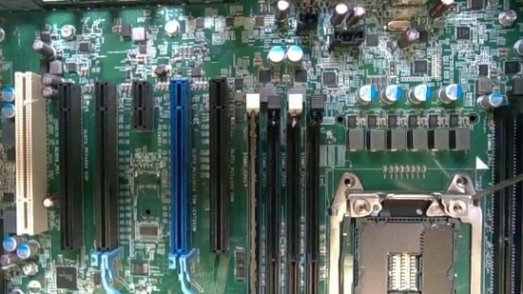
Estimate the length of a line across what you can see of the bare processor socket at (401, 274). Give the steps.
Real size ≈ 7.7 cm
Edge pixels: (329, 274), (481, 274)
Apparent size = 481 - 329 = 152 px
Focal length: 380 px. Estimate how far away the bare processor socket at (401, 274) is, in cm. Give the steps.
Distance from the camera = focal length · real size / apparent size = 380 · 7.7 / 152 = 19.2 cm
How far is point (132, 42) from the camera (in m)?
0.20
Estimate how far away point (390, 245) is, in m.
0.19
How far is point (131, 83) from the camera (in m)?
0.20
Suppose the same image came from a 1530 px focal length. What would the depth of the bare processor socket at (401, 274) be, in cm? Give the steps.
Distance from the camera = focal length · real size / apparent size = 1530 · 7.7 / 152 = 77.5 cm
